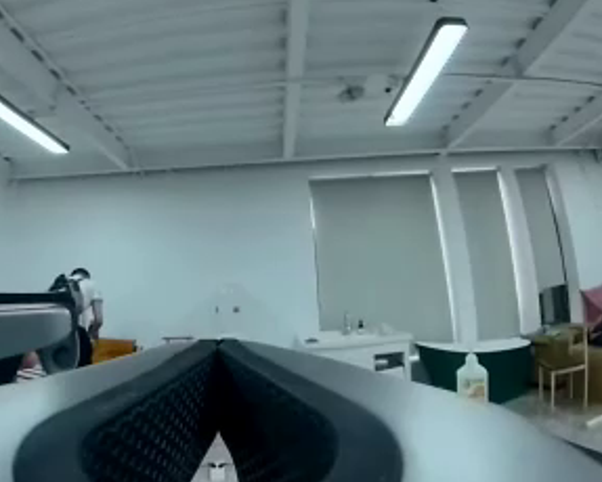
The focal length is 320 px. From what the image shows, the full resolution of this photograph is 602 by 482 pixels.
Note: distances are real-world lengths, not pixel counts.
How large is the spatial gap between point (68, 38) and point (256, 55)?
4.269 ft

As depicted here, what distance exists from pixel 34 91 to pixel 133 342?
8.230ft

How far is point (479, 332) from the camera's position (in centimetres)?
352.4

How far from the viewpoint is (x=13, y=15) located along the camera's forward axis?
3.544ft

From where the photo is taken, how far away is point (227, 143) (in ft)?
10.574

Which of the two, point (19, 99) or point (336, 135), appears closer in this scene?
point (19, 99)

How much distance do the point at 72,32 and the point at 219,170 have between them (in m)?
2.156

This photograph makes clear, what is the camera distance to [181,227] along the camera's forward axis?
128.43 inches

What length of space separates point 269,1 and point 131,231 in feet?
9.049

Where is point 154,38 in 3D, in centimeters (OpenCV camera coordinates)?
(-89.7, -127.4, 159.2)

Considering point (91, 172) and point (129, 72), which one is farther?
point (91, 172)

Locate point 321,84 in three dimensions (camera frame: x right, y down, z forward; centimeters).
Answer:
(20.7, -124.9, 239.3)

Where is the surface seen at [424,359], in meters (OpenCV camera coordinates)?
(1.200, 1.147, 3.065)

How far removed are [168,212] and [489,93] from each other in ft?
11.173

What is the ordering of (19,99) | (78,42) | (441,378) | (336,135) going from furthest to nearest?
1. (336,135)
2. (441,378)
3. (19,99)
4. (78,42)

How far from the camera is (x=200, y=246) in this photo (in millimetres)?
3263

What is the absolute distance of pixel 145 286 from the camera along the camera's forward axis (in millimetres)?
3136

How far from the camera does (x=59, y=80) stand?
68.72 inches

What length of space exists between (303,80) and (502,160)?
3.136 m

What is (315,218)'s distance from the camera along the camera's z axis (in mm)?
3504

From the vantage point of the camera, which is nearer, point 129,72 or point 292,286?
point 129,72

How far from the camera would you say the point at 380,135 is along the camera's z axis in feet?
11.203

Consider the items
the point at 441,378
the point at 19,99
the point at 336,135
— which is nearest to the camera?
the point at 19,99
